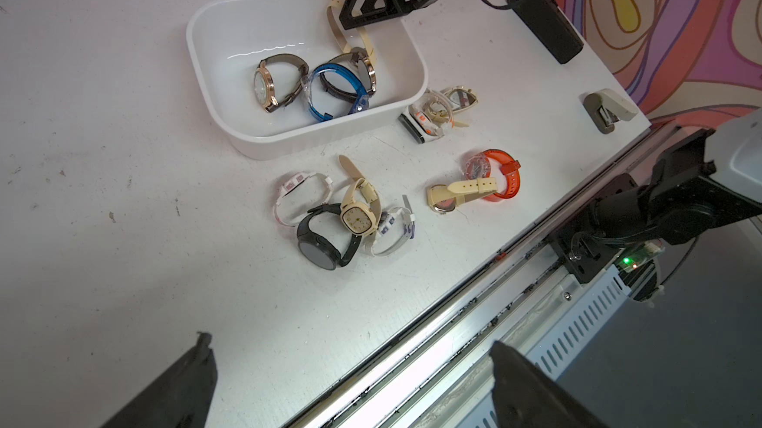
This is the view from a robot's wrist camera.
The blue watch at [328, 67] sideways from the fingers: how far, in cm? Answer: left by 2.4
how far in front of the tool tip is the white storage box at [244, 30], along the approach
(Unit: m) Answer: 0.321
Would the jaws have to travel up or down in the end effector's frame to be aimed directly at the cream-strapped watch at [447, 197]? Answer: down
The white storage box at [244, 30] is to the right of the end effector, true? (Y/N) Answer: N
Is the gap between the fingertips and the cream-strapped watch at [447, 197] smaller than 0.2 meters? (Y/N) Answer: N
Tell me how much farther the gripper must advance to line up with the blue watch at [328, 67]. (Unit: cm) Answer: 32.1
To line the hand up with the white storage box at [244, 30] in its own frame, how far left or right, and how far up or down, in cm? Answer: left by 12.0; up by 9.8
